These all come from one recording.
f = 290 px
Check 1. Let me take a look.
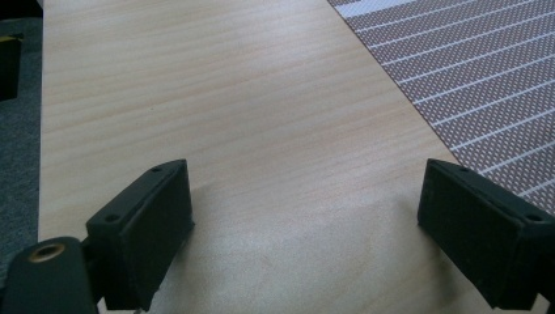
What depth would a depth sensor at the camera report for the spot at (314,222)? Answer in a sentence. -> The spot at (314,222) lies at roughly 0.101 metres from the camera.
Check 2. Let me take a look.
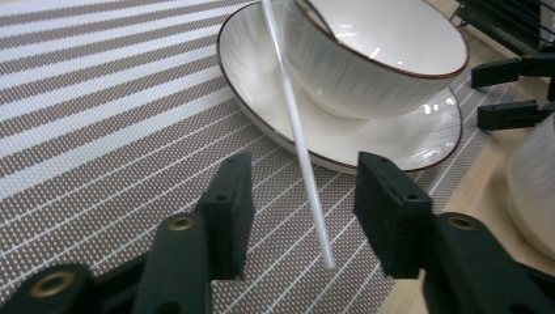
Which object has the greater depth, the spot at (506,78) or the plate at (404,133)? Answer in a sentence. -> Checking the spot at (506,78) against the plate at (404,133), the farther from the camera turns out to be the spot at (506,78).
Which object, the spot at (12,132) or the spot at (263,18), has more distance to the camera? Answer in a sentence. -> When the spot at (12,132) and the spot at (263,18) are compared by camera distance, the farther is the spot at (263,18).
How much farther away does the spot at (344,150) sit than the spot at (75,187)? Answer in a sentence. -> From the camera, the spot at (344,150) is more distant than the spot at (75,187) by 0.053 metres.
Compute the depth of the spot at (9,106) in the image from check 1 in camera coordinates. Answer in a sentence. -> The estimated depth of the spot at (9,106) in the image from check 1 from the camera is 0.891 metres.
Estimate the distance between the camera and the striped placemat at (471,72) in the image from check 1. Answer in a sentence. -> From where the picture was taken, the striped placemat at (471,72) in the image from check 1 is about 0.136 metres away.
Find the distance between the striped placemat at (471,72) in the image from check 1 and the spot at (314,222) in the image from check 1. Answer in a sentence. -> In the real scene, the striped placemat at (471,72) in the image from check 1 and the spot at (314,222) in the image from check 1 are separated by 0.109 metres, point to point.
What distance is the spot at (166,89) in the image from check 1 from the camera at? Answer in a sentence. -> The distance from the camera to the spot at (166,89) in the image from check 1 is 0.130 metres.
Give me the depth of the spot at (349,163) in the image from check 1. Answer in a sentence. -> Looking through the camera, the spot at (349,163) in the image from check 1 is about 0.112 metres away.
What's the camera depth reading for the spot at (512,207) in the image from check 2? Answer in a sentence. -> The range from the camera to the spot at (512,207) in the image from check 2 is 0.195 metres.
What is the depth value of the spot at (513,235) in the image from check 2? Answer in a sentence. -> From the lens, the spot at (513,235) in the image from check 2 is about 0.193 metres away.
